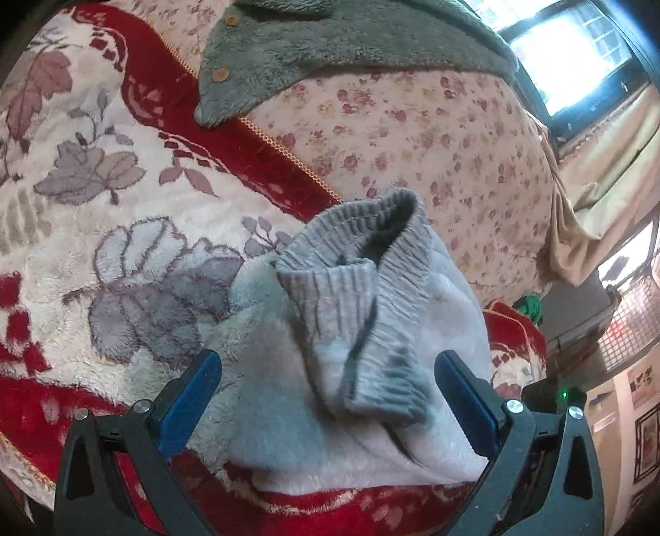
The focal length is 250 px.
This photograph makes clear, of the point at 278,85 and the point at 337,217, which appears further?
the point at 278,85

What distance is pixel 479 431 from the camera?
0.064 metres

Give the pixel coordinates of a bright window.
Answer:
(569,62)

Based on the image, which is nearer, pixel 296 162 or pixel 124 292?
pixel 124 292

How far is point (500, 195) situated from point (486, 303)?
1.047ft

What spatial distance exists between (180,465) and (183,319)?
102mm

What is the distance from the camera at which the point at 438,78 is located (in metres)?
0.354

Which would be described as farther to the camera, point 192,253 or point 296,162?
point 296,162

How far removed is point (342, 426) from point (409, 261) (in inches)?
3.83

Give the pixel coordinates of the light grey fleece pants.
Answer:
(342,404)

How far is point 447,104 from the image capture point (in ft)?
1.268

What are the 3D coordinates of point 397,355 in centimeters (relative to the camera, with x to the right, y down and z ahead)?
(3.3, 3.8, 11.6)

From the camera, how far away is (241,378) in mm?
169

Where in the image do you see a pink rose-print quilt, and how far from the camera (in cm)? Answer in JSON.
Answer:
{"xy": [433, 136], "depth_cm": 42.2}

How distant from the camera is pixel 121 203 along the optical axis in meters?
0.167

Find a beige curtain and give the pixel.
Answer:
[577, 219]

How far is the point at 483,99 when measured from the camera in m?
0.378

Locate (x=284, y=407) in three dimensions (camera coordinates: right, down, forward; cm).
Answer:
(-2.4, 7.0, 12.2)

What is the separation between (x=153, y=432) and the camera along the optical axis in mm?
54

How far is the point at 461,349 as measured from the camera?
0.512 ft

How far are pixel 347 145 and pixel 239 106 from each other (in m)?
0.193
